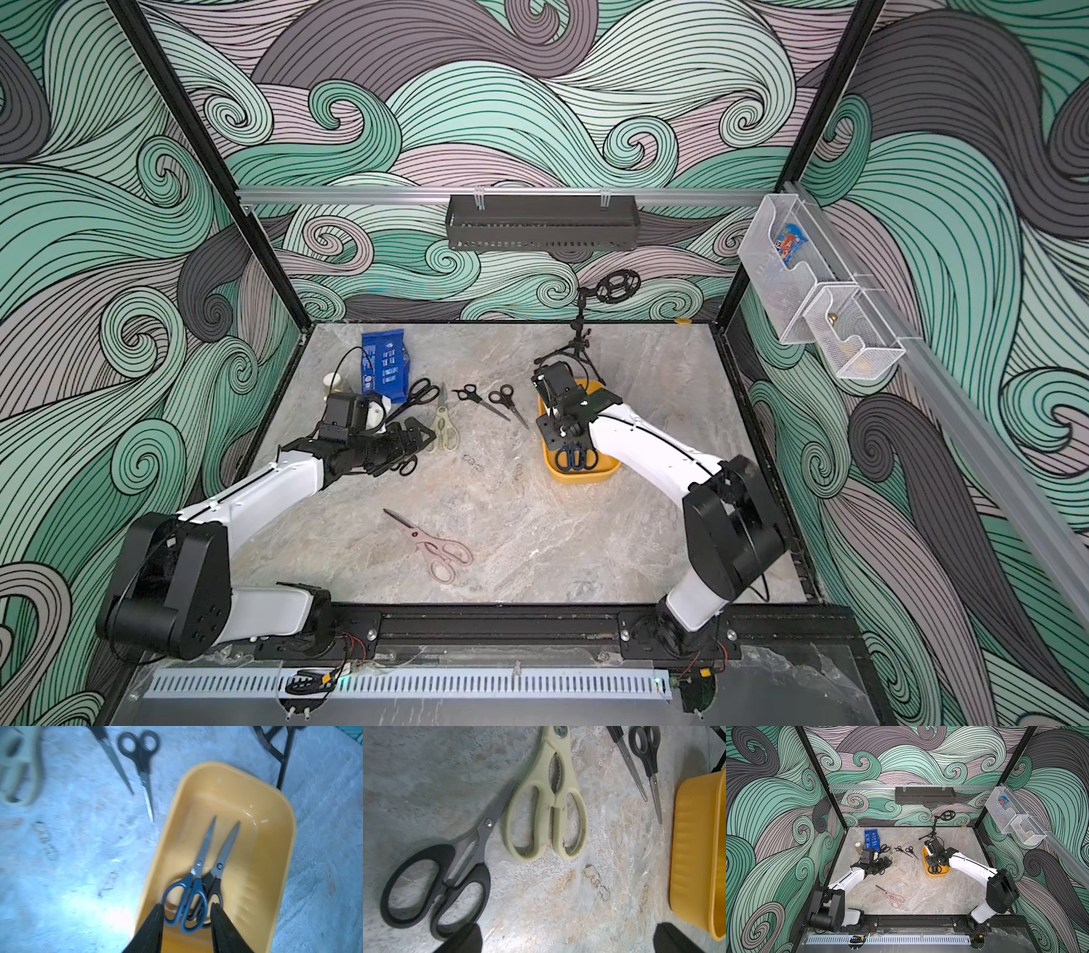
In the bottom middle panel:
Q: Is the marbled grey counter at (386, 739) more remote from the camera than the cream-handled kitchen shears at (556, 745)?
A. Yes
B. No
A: B
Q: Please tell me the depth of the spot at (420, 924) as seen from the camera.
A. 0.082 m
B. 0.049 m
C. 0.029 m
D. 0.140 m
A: D
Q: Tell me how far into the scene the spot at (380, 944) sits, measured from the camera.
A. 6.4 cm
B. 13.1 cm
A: B
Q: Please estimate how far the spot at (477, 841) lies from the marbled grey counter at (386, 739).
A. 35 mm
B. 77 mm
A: B
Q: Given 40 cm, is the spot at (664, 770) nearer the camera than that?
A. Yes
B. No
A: A
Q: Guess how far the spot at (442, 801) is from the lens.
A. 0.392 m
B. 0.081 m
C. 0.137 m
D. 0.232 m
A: C
